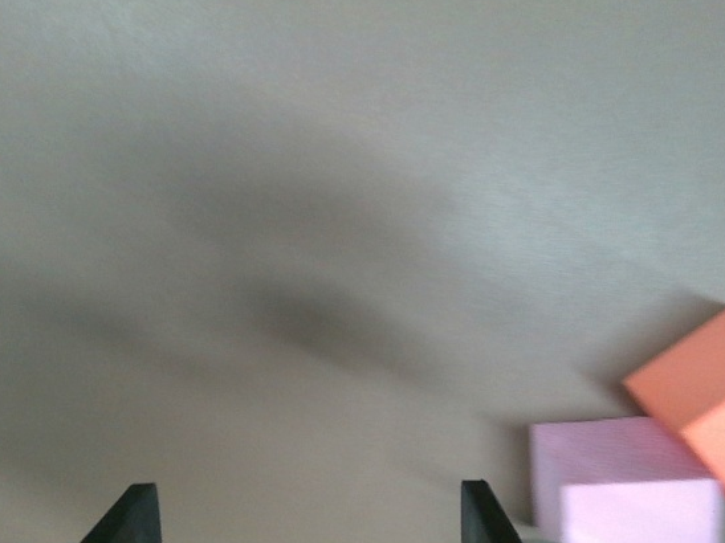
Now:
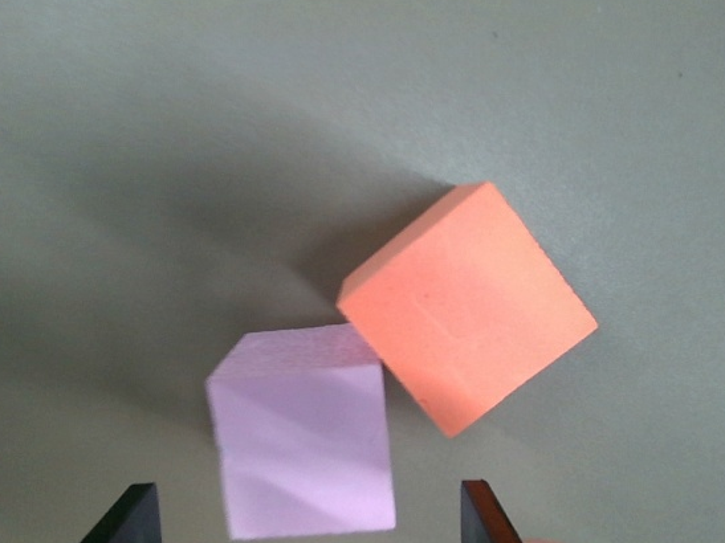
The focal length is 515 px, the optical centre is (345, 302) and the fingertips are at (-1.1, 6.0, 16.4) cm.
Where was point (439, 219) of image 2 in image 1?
out of view
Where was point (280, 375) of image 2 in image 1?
[628, 485]
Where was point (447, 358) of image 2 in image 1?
out of view
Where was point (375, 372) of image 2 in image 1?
[711, 487]
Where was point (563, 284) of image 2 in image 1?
out of view
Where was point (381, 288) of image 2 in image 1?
[724, 418]
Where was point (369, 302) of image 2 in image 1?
[712, 429]
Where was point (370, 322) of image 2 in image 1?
[713, 448]
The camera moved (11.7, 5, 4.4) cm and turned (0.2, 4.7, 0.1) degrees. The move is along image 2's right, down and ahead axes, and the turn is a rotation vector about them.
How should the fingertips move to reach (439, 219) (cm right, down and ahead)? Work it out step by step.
Match in image 1: out of view, so can't triangulate
Depth ≈ 15.9 cm
Right of the camera = (x - centre x) · depth / focal length = (439 - 345) · 15.9 / 515 = 2.9 cm
Down from the camera = (y - centre y) · depth / focal length = (219 - 302) · 15.9 / 515 = -2.6 cm
Offset = (right, down, depth) - fingertips = (2.9, -2.6, 15.9) - (-1.1, 6.0, 16.4) = (4.0, -8.6, -0.5) cm
Between the fingers? no
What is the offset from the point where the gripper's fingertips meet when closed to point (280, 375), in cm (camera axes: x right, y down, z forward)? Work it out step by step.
Match in image 1: (628, 485)
Lens distortion: small
With the camera's turn undone = (628, 485) rotated by (-0.2, -4.7, -0.1) degrees = (576, 479)
Parallax in x = 576 - 280 = 296 px
Pixels from centre = 576 - 345 = 231 px
Depth = (focal length · move right - pixels from centre · move ahead) / parallax = (515 · 11.7 - 231 · 4.4) / 296 = (6025.5 - 1016.4) / 296 = 5009.1 / 296 = 16.9 cm
Right of the camera = (x - centre x) · depth / focal length = (280 - 345) · 16.9 / 515 = -2.1 cm
Down from the camera = (y - centre y) · depth / focal length = (375 - 302) · 16.9 / 515 = 2.4 cm
Offset = (right, down, depth) - fingertips = (-2.1, 2.4, 16.9) - (-1.1, 6.0, 16.4) = (-1.0, -3.6, 0.5) cm
Between the fingers? no
